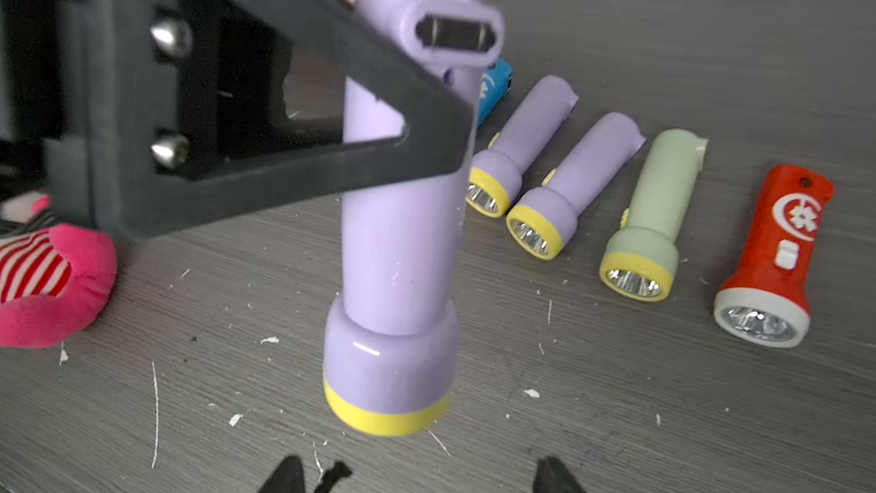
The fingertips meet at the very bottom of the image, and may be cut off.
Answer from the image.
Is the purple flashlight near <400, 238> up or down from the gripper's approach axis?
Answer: up
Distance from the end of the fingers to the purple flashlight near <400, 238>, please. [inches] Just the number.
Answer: 1.9
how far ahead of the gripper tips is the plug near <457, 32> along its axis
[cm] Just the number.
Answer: 3.4
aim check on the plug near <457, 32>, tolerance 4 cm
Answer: No
